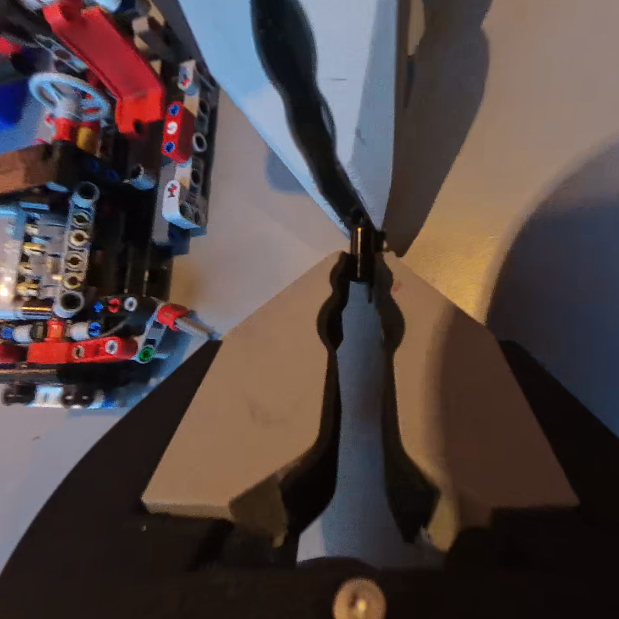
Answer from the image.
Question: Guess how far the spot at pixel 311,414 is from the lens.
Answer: 3.1 inches

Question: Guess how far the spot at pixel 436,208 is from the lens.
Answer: 5.8 inches

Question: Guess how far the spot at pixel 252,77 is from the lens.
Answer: 4.9 inches

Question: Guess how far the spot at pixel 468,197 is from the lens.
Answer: 5.6 inches

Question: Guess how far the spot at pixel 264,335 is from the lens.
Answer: 3.9 inches

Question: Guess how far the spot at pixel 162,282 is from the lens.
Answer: 7.6 inches

